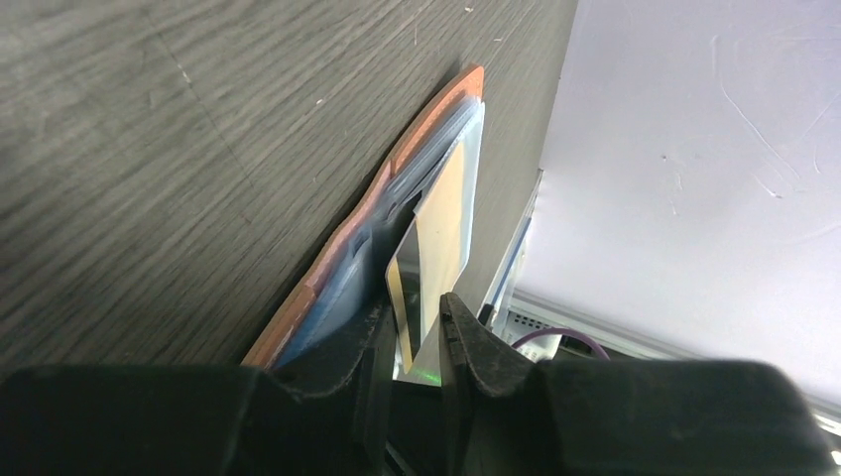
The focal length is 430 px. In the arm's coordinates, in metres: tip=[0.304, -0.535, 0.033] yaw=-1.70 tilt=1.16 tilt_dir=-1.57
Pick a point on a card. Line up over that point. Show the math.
Card: at (436, 239)
Going straight down, the gripper lands at: (413, 292)
Gap right in the picture ≈ 0.017 m
Gap up in the picture ≈ 0.011 m
Picture right, in the arm's axes = (cos(yaw), sin(yaw)) = (cos(-1.70), sin(-1.70)) = (-0.129, -0.992)
Picture up, in the arm's axes = (-sin(yaw), cos(yaw)) = (0.992, -0.129)
Move = gap right × picture right + gap up × picture up = 0.017 × (-0.129, -0.992) + 0.011 × (0.992, -0.129) = (0.009, -0.018) m
Goal = tip + move = (0.304, -0.535) + (0.009, -0.018) = (0.313, -0.553) m
Distance to move = √(0.009² + (-0.018)²) = 0.02012 m
Lined up before moving (within 0.02 m)? 0.02012 ≥ 0.02, so no
